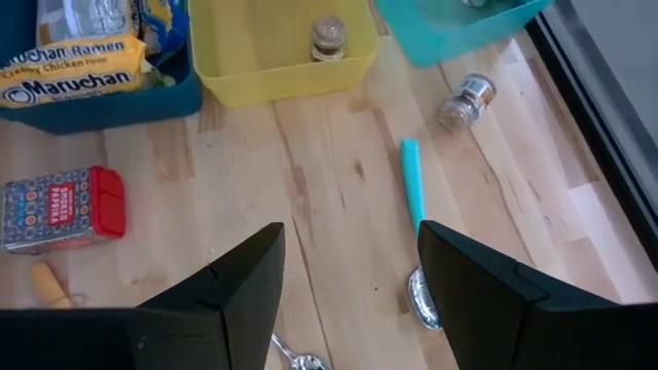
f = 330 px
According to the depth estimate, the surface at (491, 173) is 377 mm from the camera.
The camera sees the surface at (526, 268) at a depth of 74 mm.
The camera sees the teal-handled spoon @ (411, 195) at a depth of 353 mm.
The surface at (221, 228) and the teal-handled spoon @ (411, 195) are 200 mm apart.
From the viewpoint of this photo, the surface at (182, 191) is 349 mm away.
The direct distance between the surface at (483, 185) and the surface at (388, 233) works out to 124 mm.
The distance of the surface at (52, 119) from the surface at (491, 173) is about 460 mm.
